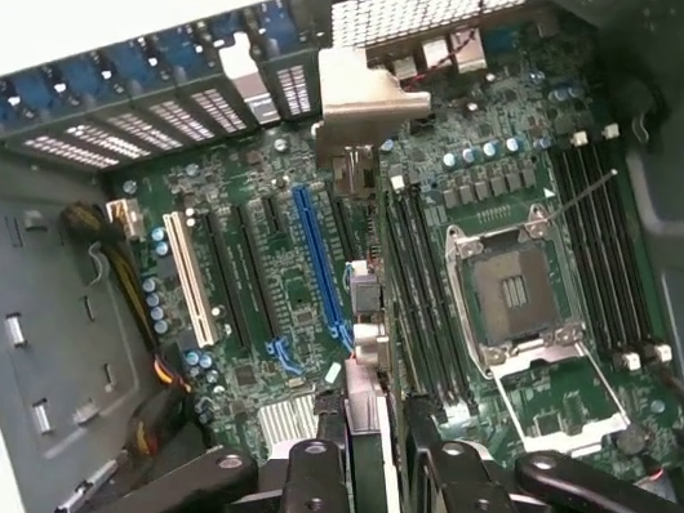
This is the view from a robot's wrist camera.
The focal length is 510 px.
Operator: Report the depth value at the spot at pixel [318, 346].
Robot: 32.9 cm
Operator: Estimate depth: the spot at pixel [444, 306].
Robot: 32.5 cm
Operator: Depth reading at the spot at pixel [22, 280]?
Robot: 22.4 cm
